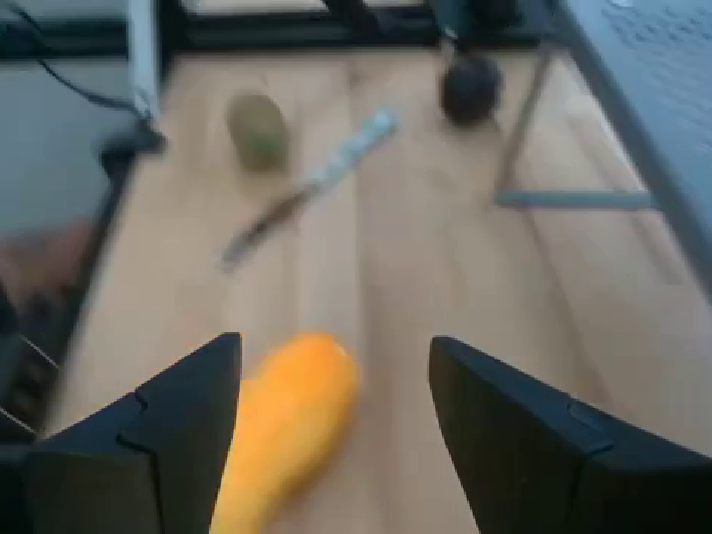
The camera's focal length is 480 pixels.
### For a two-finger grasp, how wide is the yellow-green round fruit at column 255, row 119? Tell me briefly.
That'd be about 0.05 m.

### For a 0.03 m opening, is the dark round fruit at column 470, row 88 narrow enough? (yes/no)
No.

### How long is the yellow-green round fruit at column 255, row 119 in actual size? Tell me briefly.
Around 0.07 m long.

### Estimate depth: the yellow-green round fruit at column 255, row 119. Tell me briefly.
0.40 m, roughly.

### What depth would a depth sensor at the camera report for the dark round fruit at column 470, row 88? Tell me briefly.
It's about 0.42 m away.

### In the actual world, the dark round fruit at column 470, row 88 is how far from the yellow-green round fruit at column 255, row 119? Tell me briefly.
0.19 m or so.

